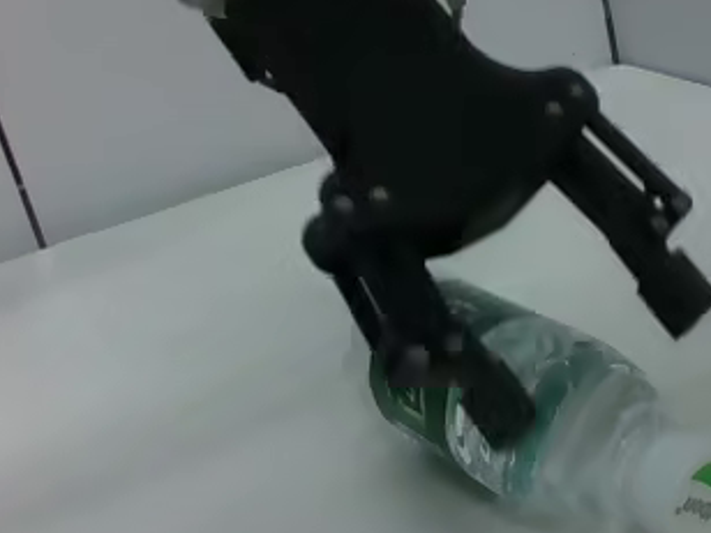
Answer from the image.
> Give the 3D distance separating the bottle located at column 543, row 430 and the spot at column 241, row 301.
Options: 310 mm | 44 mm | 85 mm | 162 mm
310 mm
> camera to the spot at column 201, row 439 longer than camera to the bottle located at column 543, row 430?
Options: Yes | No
Yes
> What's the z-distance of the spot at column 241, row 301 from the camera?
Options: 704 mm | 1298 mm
704 mm
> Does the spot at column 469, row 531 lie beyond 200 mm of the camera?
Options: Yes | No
Yes
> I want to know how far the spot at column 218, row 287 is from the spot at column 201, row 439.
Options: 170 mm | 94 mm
170 mm
